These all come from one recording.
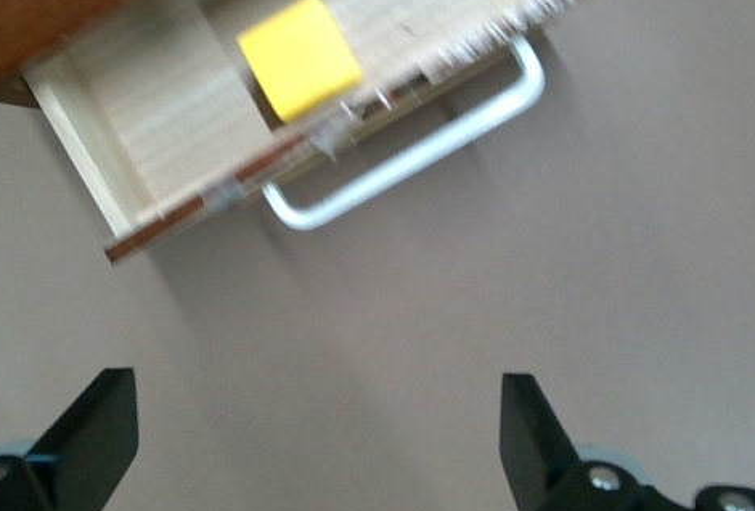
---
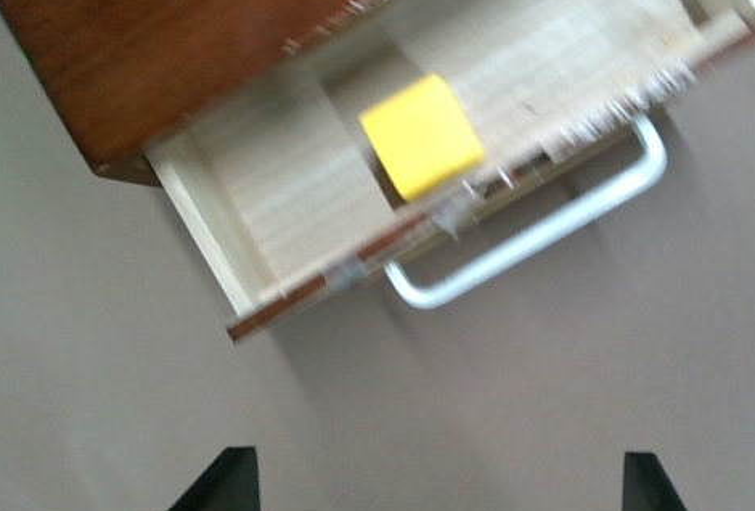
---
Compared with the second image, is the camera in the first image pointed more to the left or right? Right.
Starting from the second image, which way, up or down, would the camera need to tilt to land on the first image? Down.
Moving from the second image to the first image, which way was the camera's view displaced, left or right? Right.
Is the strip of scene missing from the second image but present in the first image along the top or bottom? Bottom.
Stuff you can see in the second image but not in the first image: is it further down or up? Up.
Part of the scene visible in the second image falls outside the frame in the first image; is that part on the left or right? Left.
